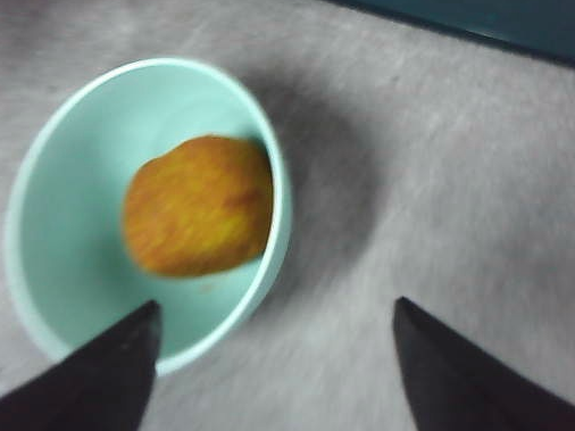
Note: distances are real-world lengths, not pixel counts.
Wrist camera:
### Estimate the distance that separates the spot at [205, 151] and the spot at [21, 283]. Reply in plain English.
My estimate is 9.0 cm.

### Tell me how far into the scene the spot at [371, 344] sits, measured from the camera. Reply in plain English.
20.9 cm from the camera.

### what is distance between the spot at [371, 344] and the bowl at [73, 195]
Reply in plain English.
Estimated: 14.4 cm.

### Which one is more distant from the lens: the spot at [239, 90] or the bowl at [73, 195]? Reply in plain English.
The bowl at [73, 195] is the more distant one.

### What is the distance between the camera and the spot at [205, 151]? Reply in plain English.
Roughly 19.9 cm.

